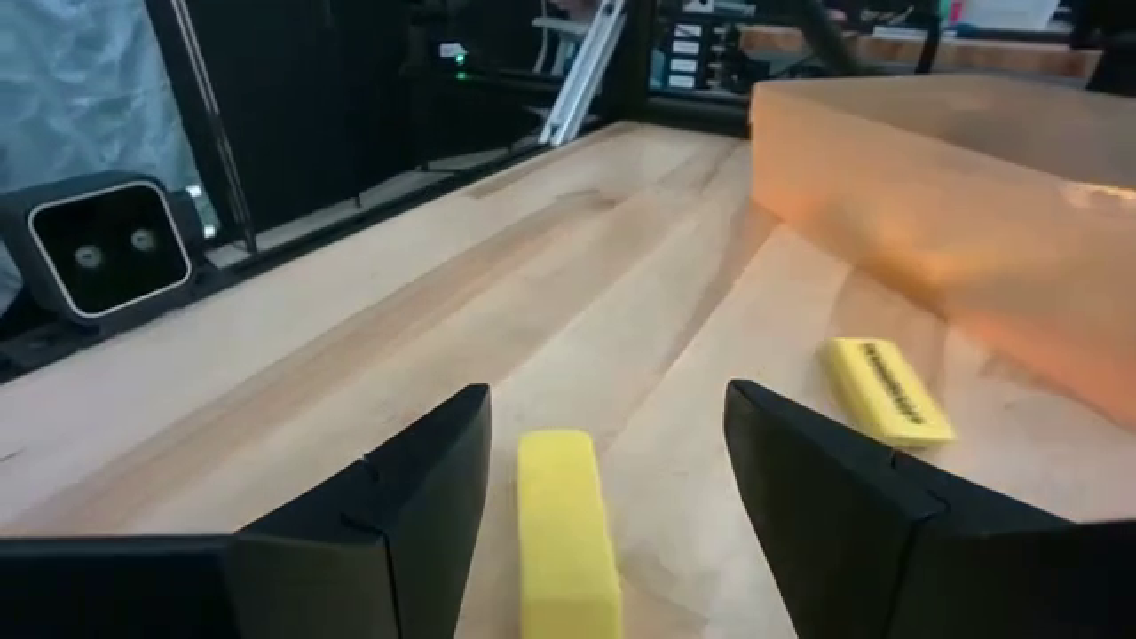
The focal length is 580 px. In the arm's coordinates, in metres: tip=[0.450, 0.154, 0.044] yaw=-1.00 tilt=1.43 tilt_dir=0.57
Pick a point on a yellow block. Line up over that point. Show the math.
Yellow block: pixel (568, 529)
Where the gripper would land: (611, 556)
Gap right in the image ≈ -0.010 m
Gap up in the image ≈ 0.007 m
Image right, in the arm's axes = (cos(yaw), sin(yaw)) = (cos(-1.00), sin(-1.00)) = (0.540, -0.841)
Image up, in the arm's axes = (-sin(yaw), cos(yaw)) = (0.841, 0.540)
Move = gap right × image right + gap up × image up = -0.010 × (0.540, -0.841) + 0.007 × (0.841, 0.540) = (0.000, 0.012) m
Goal = tip + move = (0.450, 0.154) + (0.000, 0.012) = (0.450, 0.166) m
Distance to move = √(0.000² + 0.012²) = 0.012 m
Lined up already (within 0.02 m)? 0.012 < 0.02, so yes
